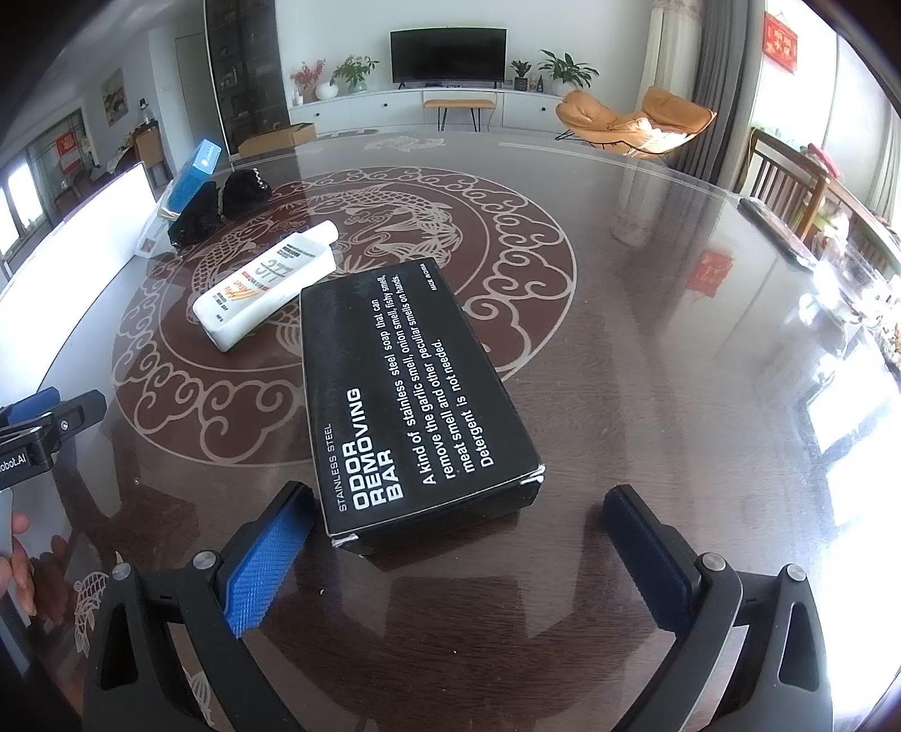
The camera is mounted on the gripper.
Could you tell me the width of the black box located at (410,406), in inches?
2.4 in
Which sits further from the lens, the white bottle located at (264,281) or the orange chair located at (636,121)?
the orange chair
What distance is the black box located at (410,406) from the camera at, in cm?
10.1 cm
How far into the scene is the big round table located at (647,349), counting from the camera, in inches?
6.4 in
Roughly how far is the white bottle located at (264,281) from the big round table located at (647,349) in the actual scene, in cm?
21.4 cm
